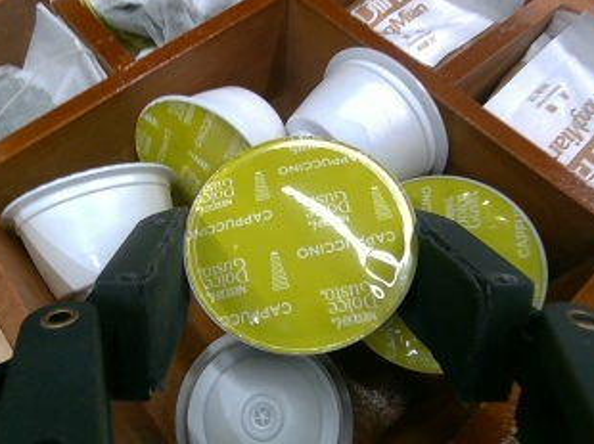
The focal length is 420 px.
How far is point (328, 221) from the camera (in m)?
0.084
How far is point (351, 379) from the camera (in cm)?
13.3
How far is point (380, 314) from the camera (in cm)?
7.8
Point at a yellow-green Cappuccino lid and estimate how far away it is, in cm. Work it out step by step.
Location: (301, 245)
Edges: (186, 245), (416, 245)
Size in the image = 416 - 186 = 230 px
Real size ≈ 4.6 cm
Depth = focal length · real size / size in the image = 420 · 4.6 / 230 = 8.4 cm
